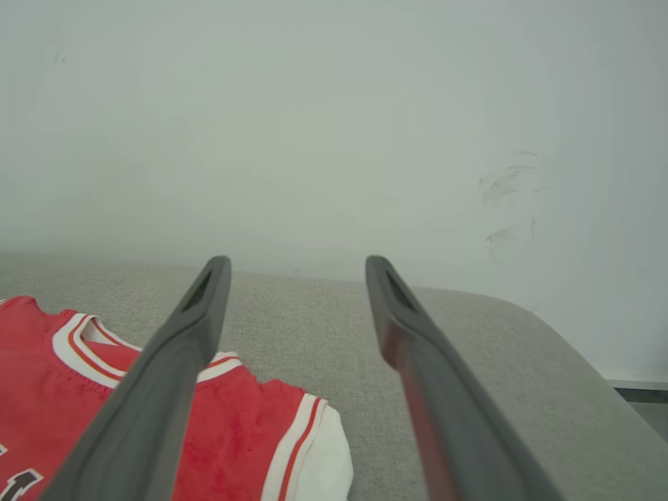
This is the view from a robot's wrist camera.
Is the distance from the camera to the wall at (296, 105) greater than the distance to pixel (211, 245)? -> No
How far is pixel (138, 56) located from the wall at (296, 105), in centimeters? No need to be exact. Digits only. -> 25
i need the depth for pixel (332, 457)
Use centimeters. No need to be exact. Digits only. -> 20
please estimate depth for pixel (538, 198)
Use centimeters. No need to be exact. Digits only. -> 62
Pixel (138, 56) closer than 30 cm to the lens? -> No
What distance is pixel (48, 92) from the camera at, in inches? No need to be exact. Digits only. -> 19
